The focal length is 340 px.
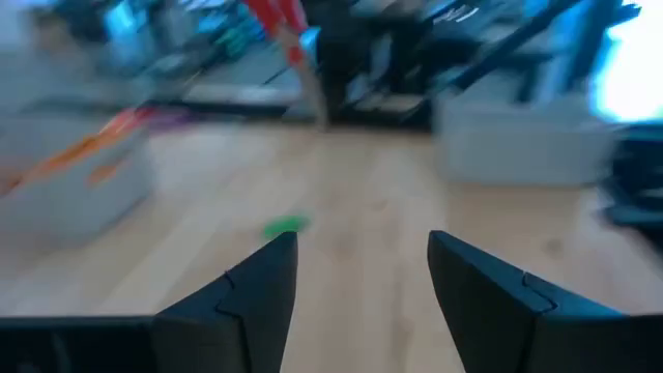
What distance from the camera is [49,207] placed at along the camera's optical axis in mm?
306

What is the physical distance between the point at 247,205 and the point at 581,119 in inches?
17.66

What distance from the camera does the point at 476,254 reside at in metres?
0.086

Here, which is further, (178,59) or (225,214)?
(178,59)

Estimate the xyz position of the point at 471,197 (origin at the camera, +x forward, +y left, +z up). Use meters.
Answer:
(0.406, -0.167, -0.010)

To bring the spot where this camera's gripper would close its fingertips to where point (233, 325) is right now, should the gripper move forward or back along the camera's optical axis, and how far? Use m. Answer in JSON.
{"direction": "back", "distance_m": 0.054}

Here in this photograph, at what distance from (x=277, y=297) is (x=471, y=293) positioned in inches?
1.82

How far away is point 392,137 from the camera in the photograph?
559 mm

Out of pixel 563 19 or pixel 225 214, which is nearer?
pixel 225 214

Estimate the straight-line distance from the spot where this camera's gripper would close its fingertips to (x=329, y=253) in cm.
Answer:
22.1

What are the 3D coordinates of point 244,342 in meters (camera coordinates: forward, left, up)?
(0.061, 0.016, -0.028)

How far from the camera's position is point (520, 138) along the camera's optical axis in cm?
37.8

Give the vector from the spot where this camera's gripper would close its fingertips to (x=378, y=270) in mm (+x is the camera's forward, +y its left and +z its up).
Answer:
(196, -31, -55)

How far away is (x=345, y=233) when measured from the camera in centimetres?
35.1

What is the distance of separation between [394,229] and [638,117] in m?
0.510

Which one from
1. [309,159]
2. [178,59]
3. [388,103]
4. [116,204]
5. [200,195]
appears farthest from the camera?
[178,59]

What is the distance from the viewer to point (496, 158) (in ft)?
1.295

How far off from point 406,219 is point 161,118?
1.675ft

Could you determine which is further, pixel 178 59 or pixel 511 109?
pixel 178 59

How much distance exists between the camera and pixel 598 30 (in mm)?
447

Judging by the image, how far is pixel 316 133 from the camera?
1.887ft

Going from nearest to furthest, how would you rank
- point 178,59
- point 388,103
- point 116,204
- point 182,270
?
point 182,270
point 116,204
point 388,103
point 178,59

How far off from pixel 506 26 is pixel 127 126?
532 millimetres

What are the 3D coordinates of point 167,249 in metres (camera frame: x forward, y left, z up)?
(0.333, 0.166, -0.060)

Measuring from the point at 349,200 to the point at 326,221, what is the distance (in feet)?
0.157

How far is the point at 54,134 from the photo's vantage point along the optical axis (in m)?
0.408

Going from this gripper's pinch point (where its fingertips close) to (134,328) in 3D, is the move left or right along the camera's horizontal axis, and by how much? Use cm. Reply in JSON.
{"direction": "left", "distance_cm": 3.1}
